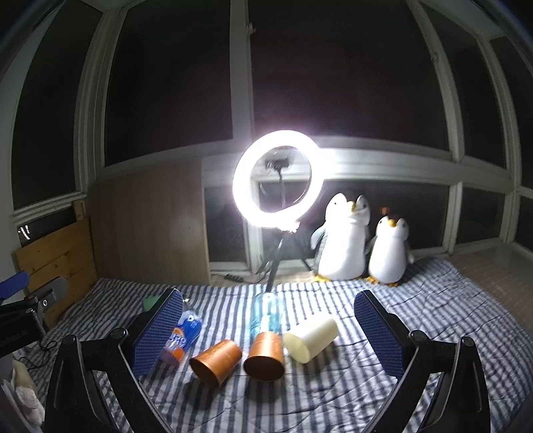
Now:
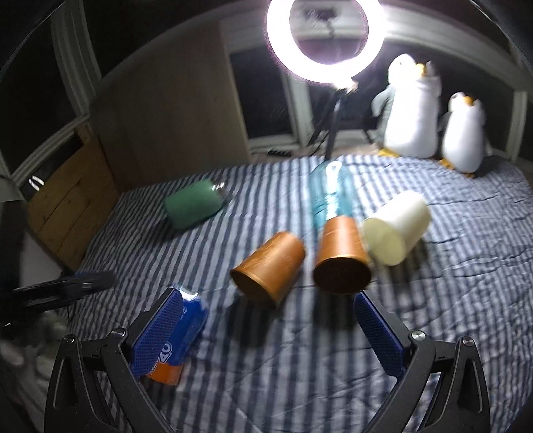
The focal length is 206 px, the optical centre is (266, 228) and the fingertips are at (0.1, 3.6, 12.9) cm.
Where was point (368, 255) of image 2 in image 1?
[287, 356]
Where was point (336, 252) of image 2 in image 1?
[260, 352]
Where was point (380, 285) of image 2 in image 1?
[295, 376]
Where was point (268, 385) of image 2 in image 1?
out of view
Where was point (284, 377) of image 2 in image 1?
[223, 429]
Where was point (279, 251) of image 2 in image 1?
[223, 350]
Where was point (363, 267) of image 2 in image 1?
[279, 364]
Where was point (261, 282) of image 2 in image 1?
[209, 367]
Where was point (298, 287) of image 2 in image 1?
[235, 376]
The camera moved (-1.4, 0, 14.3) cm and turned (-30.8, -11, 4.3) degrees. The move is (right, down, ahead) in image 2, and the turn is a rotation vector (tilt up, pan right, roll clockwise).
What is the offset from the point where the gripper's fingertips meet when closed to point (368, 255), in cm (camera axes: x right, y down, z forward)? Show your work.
Same point in image 1: (287, 356)
Lens distortion: too large to triangulate
Depth: about 25.6 cm
Right of the camera: about 14.0 cm
Down from the camera: about 3.7 cm
From the fingertips = (right, down, depth) - fingertips = (14.0, 3.7, 25.6) - (0.1, 3.6, 12.9) = (13.9, 0.1, 12.7) cm
Between the fingers? no
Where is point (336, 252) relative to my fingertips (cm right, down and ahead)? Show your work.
Same point in image 1: (260, 352)
Lens distortion: too large to triangulate
Depth: about 19.9 cm
Right of the camera: about 7.1 cm
Down from the camera: about 2.4 cm
From the fingertips = (right, down, depth) - fingertips = (7.1, 2.4, 19.9) - (0.1, 3.6, 12.9) = (7.0, -1.2, 7.0) cm
Between the fingers? no
